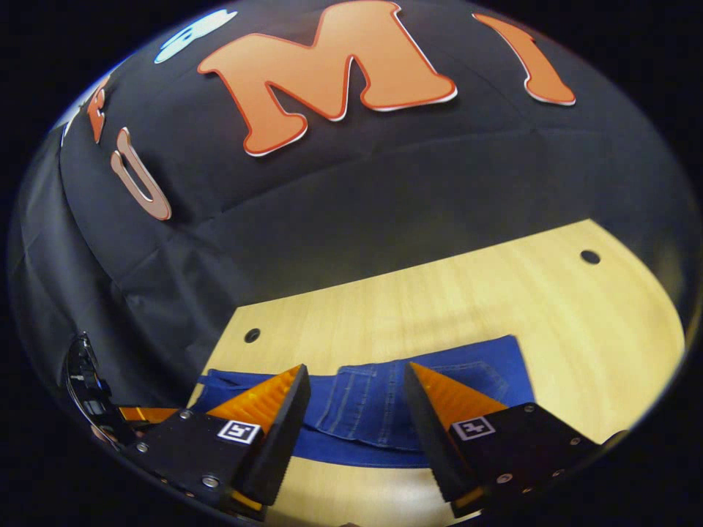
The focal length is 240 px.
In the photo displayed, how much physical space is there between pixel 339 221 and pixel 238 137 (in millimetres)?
266

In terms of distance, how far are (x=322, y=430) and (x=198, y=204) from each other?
0.538m

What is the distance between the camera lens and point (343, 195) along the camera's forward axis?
1.319 feet

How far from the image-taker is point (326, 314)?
1.762 feet

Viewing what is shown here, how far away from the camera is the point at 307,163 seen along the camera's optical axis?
0.355 m

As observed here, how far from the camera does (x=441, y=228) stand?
1.485 feet

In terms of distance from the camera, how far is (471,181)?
0.367 meters

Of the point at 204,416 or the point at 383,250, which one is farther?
the point at 383,250

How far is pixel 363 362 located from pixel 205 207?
47.6 cm

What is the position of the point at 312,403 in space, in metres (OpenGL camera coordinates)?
(-0.064, -0.261, -0.317)

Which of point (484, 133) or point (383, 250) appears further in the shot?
point (383, 250)

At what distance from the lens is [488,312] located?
1.195ft

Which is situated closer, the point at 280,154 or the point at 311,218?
the point at 280,154

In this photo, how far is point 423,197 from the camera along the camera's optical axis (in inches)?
15.76

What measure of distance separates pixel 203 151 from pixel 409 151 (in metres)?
0.373

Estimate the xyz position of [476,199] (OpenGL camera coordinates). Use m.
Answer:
(0.244, 0.144, -0.396)

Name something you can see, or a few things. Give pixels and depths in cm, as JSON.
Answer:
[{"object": "table", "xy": [465, 301], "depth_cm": 41.2}, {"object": "jeans", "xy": [378, 410], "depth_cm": 27.2}]

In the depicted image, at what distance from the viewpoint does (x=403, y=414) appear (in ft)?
0.822
